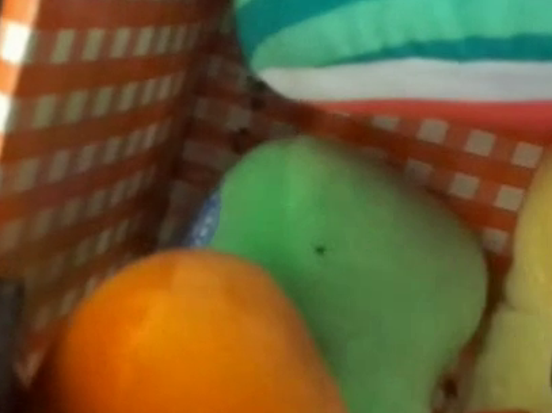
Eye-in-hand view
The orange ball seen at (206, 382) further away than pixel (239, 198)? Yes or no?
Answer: no
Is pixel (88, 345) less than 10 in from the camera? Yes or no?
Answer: yes
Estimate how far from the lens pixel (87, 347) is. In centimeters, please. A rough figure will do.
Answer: It's roughly 14 cm from the lens.
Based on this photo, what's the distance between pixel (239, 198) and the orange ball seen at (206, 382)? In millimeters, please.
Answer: 58 mm or so.
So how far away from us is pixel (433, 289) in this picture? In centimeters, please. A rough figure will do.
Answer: Maybe 20 cm.
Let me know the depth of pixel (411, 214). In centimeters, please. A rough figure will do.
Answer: About 20 cm from the camera.
